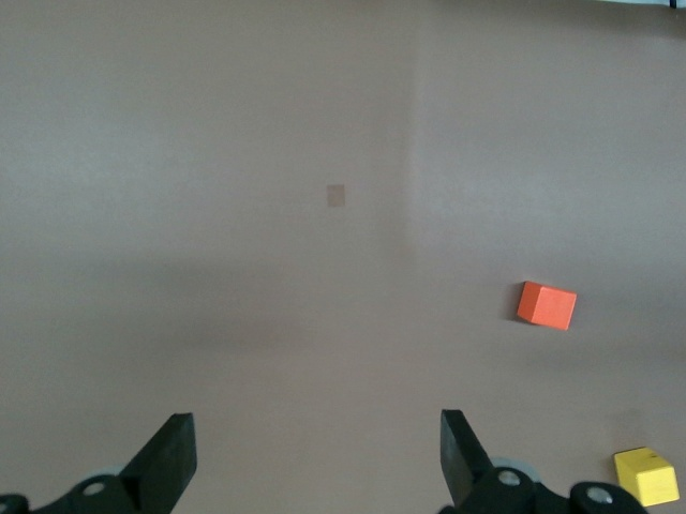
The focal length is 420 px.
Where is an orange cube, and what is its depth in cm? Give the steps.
Position in the image: (547, 305)
Endpoints: (542, 324), (551, 287)
Size in pixels = sqrt((551 - 542)^2 + (324 - 287)^2) = 38 px
Actual size: about 4.9 cm
Depth = focal length * actual size / size in pixels = 420 * 4.9 / 38 = 54.2 cm
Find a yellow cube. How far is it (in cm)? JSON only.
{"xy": [646, 475], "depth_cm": 54.5}
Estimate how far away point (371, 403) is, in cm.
58.5
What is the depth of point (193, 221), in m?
0.560
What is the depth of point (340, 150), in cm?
55.2
